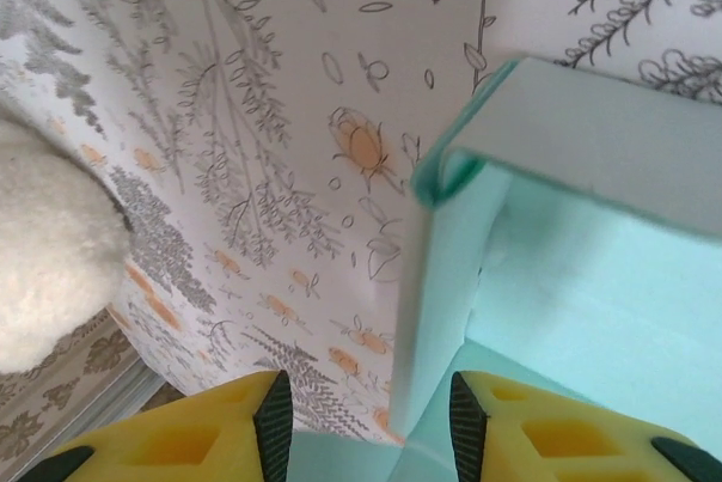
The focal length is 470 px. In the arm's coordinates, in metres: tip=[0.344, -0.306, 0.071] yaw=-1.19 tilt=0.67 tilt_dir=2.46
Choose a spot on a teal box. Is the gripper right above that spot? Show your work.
Teal box: pixel (597, 257)
Spot straight below the gripper: (457, 268)
Gap right in the picture ≈ 0.028 m
Gap up in the picture ≈ 0.007 m
Picture right, in the arm's axes = (cos(yaw), sin(yaw)) = (cos(-1.19), sin(-1.19)) = (0.372, -0.928)
Picture up, in the arm's axes = (-sin(yaw), cos(yaw)) = (0.928, 0.372)
Move = gap right × picture right + gap up × picture up = 0.028 × (0.372, -0.928) + 0.007 × (0.928, 0.372) = (0.017, -0.023) m
Target = tip + move = (0.344, -0.306) + (0.017, -0.023) = (0.361, -0.329) m
Distance to move = √(0.017² + (-0.023)²) = 0.029 m
Lined up (within 0.02 m)? 0.029 ≥ 0.02, so no
